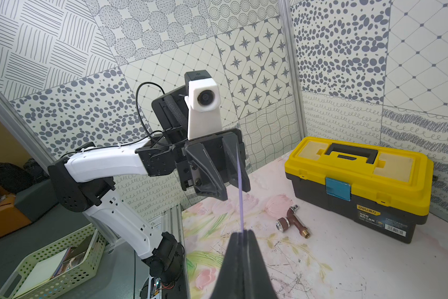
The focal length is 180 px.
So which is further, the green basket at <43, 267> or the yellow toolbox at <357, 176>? The green basket.
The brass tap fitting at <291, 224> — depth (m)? Roughly 0.600 m.
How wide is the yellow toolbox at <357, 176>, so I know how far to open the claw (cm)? Roughly 22.2 cm.
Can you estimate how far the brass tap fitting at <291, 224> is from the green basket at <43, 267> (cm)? Roughly 97.9 cm.
